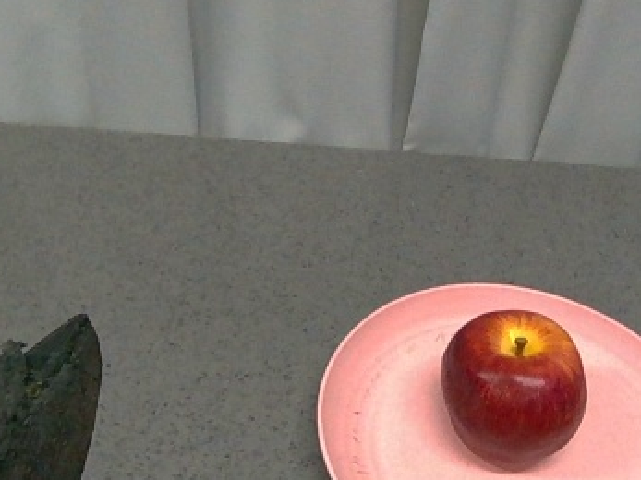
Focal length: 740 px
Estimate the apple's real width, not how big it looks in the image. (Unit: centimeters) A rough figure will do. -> 8 cm
